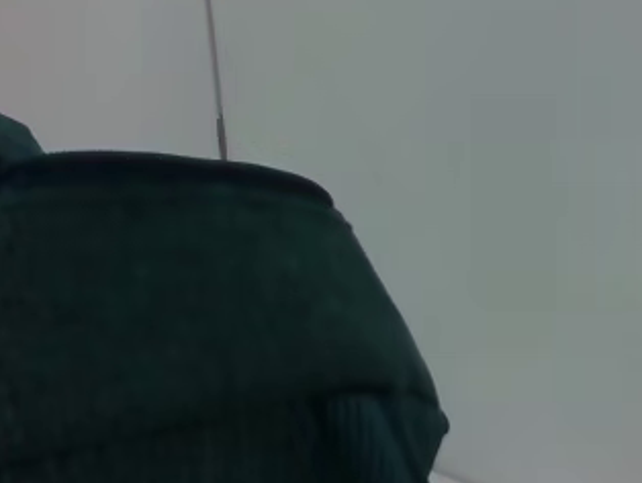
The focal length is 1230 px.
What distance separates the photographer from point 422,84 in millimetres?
499

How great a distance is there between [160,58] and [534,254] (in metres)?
0.25

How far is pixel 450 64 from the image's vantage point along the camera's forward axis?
0.48 m

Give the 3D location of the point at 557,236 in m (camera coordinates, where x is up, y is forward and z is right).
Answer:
(0.002, 0.466, 0.090)

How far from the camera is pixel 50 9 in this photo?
71.7 cm

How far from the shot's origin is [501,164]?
47.8cm

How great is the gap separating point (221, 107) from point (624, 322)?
24.3 centimetres

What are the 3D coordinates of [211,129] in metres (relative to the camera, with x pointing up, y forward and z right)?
(0.055, 0.620, -0.054)

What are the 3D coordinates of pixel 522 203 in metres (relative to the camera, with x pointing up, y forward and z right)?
(0.015, 0.475, 0.078)

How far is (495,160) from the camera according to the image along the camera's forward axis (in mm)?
480

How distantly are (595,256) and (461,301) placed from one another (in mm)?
78

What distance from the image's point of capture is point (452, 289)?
20.42 inches

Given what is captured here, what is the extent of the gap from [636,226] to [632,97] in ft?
0.15

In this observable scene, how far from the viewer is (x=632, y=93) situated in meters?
0.42

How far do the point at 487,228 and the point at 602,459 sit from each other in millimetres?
102

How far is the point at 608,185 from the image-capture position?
442 millimetres

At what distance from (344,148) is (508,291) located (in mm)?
103

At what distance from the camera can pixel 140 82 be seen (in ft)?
2.17
